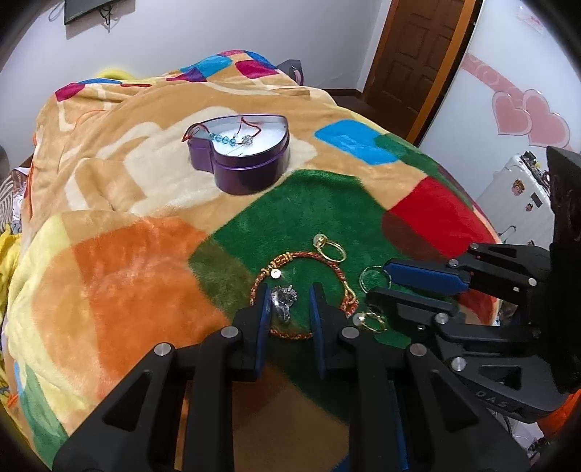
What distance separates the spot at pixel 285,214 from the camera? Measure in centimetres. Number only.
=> 16.4
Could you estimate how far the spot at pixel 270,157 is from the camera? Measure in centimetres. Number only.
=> 16.3
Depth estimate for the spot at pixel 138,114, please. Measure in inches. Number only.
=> 8.3
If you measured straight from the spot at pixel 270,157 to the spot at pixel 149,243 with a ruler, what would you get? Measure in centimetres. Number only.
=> 10.8
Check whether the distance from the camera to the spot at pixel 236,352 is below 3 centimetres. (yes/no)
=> No
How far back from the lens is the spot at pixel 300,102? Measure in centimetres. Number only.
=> 30.3
